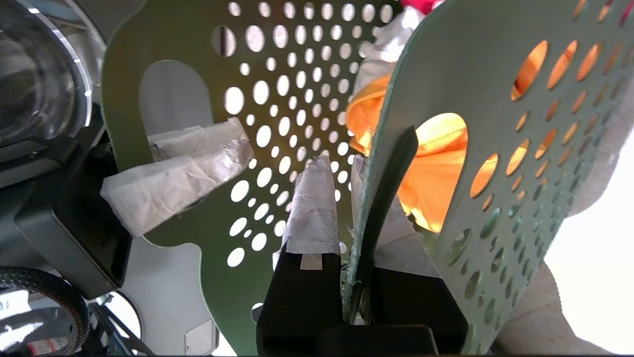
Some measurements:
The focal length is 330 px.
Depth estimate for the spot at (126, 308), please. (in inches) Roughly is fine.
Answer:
41 inches, roughly.
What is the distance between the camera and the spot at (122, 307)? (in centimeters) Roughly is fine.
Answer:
About 103 centimeters.
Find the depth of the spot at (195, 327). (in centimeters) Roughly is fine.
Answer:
I'd say 125 centimeters.
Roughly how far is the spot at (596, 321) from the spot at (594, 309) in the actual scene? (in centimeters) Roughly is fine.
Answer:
About 2 centimeters, straight-line.
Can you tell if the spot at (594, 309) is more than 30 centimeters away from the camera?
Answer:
yep
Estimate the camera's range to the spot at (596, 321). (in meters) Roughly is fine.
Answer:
I'd say 0.48 meters.
